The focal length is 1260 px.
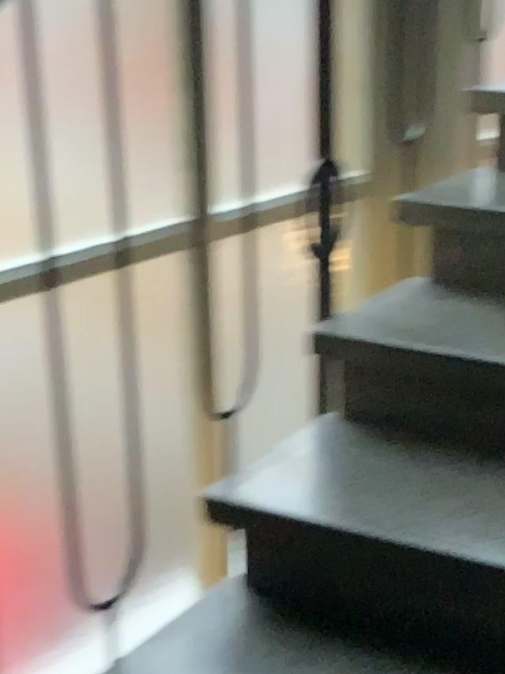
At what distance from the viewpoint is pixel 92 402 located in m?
2.49

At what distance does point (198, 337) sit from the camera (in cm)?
250

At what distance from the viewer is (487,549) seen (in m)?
1.59

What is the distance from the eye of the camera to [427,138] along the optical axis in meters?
2.68

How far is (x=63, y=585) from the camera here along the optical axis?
99.4 inches

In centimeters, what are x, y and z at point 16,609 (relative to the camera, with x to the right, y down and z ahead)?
(-45, 52, 243)

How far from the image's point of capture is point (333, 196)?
2273mm

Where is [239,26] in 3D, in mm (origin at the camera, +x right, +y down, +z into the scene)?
(-24, -622, 2535)

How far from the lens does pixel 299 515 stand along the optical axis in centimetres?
170

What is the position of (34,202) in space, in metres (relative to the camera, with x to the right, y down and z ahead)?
(-0.37, -0.23, 2.16)

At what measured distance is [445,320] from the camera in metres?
2.03

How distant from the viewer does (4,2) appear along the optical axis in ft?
6.69
